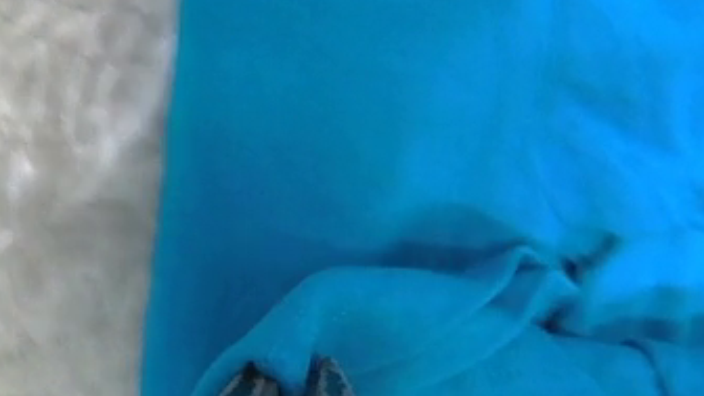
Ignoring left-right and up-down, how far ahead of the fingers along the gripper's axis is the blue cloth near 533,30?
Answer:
7.9cm
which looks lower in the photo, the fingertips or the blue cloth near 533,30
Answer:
the fingertips
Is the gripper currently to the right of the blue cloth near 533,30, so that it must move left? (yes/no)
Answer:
no
